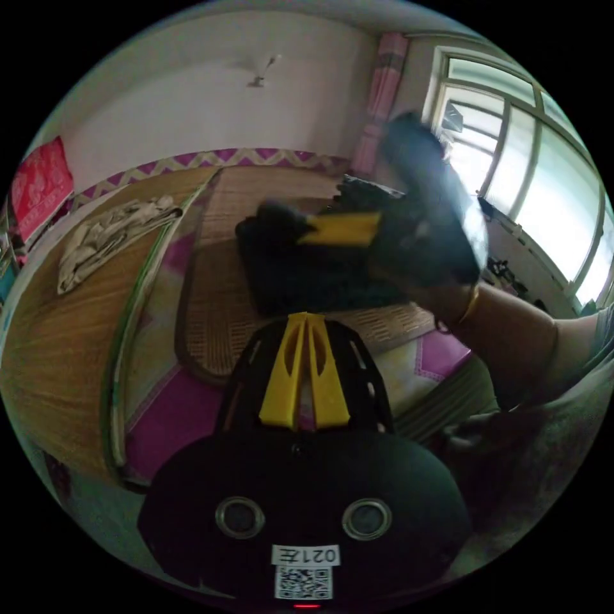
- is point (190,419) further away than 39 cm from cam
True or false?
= false
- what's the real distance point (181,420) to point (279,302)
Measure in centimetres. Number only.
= 24.5
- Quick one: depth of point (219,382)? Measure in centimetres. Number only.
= 22.4
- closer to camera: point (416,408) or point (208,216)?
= point (416,408)
